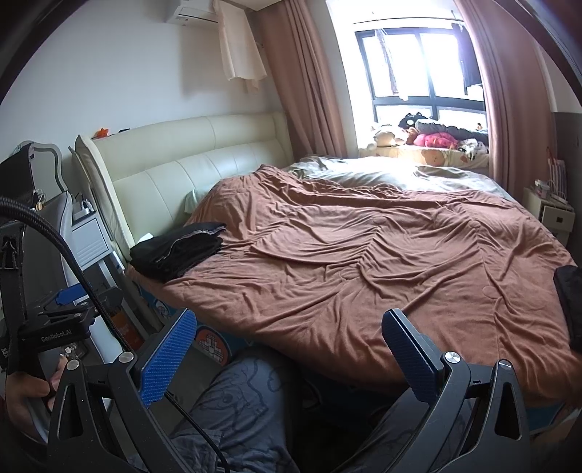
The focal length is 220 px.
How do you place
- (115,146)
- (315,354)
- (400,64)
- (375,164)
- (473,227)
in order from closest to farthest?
(315,354) → (473,227) → (115,146) → (375,164) → (400,64)

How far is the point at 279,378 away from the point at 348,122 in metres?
1.73

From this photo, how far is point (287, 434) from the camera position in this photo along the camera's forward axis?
0.29m

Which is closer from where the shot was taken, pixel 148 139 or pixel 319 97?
pixel 148 139

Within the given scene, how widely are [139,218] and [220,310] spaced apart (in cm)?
74.5

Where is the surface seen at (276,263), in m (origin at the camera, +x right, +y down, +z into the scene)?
(-0.034, 0.040, 0.624)

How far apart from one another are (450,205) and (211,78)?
59.26 inches

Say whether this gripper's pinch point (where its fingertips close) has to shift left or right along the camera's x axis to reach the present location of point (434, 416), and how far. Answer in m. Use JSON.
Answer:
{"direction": "right", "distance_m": 0.042}

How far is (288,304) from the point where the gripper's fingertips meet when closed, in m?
0.36

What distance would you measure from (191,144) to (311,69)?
41.38 inches

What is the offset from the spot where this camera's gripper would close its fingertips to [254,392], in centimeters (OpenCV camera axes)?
(-5.7, 19.5, 19.2)

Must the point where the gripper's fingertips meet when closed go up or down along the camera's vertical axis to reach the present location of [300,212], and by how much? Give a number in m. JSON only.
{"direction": "up", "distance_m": 0.173}

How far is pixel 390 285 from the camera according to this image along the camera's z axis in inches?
18.45

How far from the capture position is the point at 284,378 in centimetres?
36.5

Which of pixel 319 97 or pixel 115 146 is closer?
pixel 115 146

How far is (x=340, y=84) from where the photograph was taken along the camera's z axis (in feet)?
4.63

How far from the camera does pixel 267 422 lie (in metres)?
0.28

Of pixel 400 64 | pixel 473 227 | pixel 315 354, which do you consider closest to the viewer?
pixel 315 354

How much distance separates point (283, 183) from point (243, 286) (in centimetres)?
64.7

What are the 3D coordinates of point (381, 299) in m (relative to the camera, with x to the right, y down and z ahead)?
(0.187, 0.104, 0.441)

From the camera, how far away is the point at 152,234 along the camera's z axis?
965 mm

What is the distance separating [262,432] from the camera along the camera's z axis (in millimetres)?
265

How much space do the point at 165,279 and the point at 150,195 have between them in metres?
0.59

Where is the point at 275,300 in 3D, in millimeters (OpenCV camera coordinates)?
(-31, 112, 494)

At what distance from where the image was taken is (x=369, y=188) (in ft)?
3.24

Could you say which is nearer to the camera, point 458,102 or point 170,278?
point 170,278

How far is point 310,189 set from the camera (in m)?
1.09
